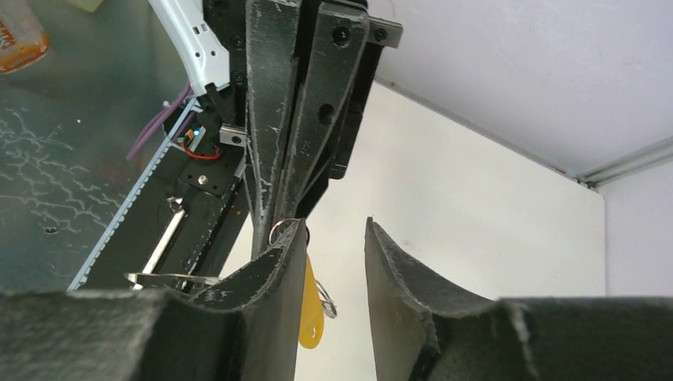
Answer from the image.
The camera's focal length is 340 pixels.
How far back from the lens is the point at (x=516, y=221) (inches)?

About 26.7 inches.

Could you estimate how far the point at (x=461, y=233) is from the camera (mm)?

Roughly 632 millimeters from the viewpoint.

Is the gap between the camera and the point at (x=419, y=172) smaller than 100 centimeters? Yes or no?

yes

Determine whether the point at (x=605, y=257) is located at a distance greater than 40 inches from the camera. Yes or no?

no

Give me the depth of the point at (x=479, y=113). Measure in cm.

It's about 75.7 centimeters away.

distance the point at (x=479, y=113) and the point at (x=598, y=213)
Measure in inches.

Close to 13.5 inches.

